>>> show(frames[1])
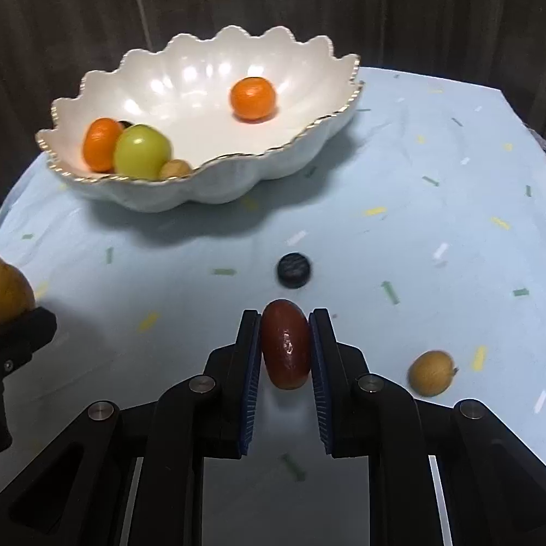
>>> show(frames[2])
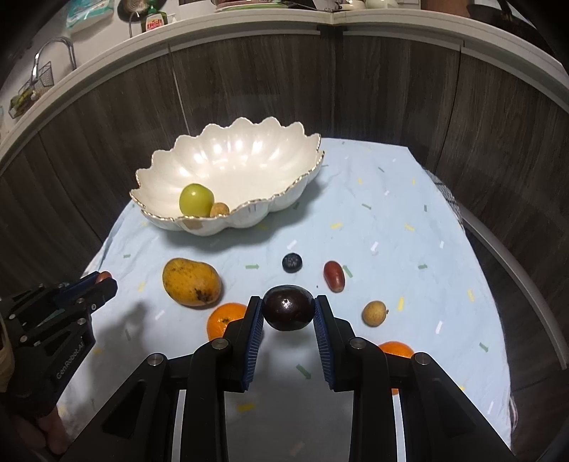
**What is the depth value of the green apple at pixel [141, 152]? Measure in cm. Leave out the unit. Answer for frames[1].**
22.7

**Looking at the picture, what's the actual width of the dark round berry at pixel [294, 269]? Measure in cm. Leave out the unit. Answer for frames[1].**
2.1

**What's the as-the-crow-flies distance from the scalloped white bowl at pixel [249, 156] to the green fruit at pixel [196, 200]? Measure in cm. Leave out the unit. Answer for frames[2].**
16.7

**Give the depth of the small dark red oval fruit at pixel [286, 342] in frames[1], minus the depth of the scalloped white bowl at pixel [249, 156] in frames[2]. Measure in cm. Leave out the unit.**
-26.7

